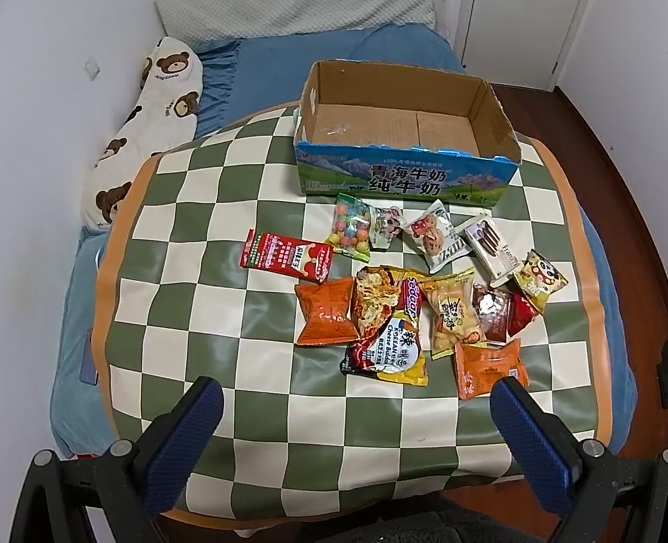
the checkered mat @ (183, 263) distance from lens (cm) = 47
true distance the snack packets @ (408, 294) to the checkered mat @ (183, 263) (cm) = 34
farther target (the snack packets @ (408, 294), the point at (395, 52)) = point at (395, 52)
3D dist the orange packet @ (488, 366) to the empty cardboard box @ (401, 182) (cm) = 31
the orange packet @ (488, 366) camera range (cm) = 43
